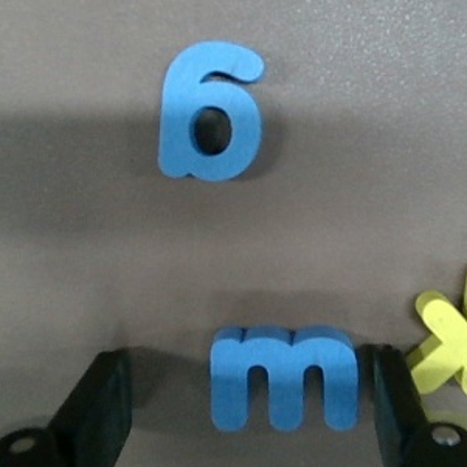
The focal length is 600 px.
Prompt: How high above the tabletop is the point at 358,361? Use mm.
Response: 0mm

